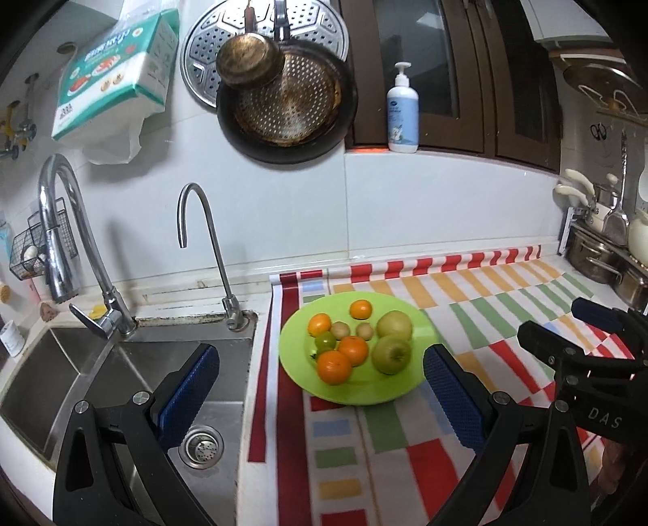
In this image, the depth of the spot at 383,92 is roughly 0.40 meters.
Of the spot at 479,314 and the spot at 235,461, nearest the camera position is the spot at 235,461.
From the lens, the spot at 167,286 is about 0.47 meters away.
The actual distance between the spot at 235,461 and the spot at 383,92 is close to 0.65 meters.
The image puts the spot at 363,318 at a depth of 0.38 meters.
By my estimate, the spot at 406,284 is 0.48 meters from the camera.
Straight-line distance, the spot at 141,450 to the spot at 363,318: 0.36 meters.
